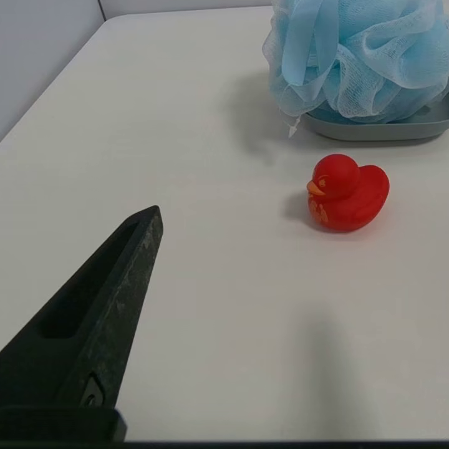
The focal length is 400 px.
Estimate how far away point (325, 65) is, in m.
0.237
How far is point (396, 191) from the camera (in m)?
0.267
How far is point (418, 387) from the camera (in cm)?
17.4
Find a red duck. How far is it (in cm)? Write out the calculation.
Location: (349, 188)
Endpoints: (309, 182), (381, 207)
Apparent size = √((381 − 309)² + (207 − 182)²) = 76 px
Actual size ≈ 4.4 cm
Depth = focal length × actual size / apparent size = 400 × 4.4 / 76 = 23.2 cm
